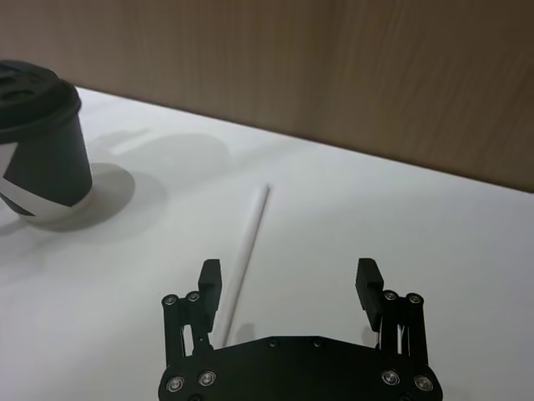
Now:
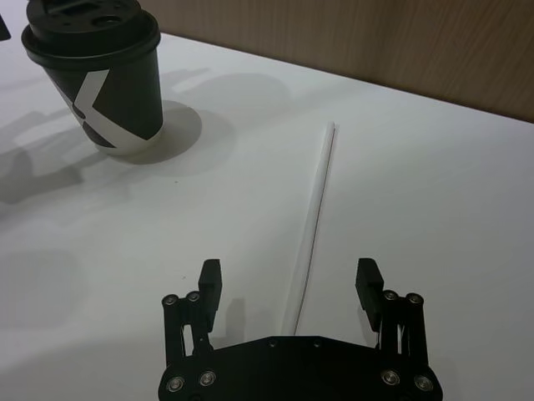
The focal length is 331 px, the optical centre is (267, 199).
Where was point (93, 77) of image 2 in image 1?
[2, 150]
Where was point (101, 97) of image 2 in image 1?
[12, 168]
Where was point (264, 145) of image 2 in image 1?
[196, 208]
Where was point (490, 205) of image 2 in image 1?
[421, 263]
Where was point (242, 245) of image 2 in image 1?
[159, 319]
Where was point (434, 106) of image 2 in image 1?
[370, 162]
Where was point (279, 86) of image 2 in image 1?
[220, 146]
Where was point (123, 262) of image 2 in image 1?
[21, 348]
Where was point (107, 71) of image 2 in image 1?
[15, 144]
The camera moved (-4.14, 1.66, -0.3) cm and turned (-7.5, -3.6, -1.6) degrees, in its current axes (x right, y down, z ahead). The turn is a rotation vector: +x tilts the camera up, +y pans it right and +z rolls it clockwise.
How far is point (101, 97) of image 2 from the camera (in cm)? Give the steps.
In image 1: (12, 168)
Lens distortion: small
Without the rotation = (12, 168) rotated by (7.5, 3.6, 1.6) degrees = (40, 119)
Shift in x = 40 - 101 = -61 px
Pixels from centre = 40 - 267 = -227 px
Depth = (focal length · move right - pixels from centre · move ahead) / shift = (331 · (-4.14) - (-227) · (-0.3)) / (-61) = (-1370.34 - 68.1) / (-61) = -1438.44 / (-61) = 23.6 cm
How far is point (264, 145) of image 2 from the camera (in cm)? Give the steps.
In image 1: (196, 208)
Lens distortion: small
Without the rotation = (196, 208) rotated by (7.5, 3.6, 1.6) degrees = (218, 163)
Shift in x = 218 - 264 = -46 px
Pixels from centre = 218 - 267 = -49 px
Depth = (focal length · move right - pixels from centre · move ahead) / shift = (331 · (-4.14) - (-49) · (-0.3)) / (-46) = (-1370.34 - 14.7) / (-46) = -1385.04 / (-46) = 30.1 cm
